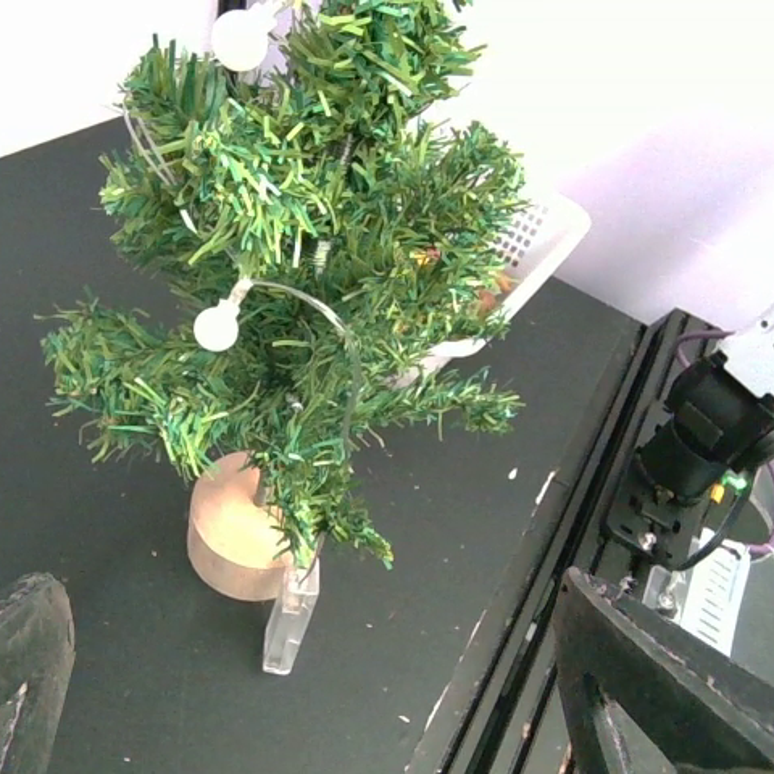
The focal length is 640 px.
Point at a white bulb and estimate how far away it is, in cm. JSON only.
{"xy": [216, 326], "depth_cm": 22.2}
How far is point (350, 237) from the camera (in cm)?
21.1
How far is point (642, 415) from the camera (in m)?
0.643
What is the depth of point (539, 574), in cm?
50.1
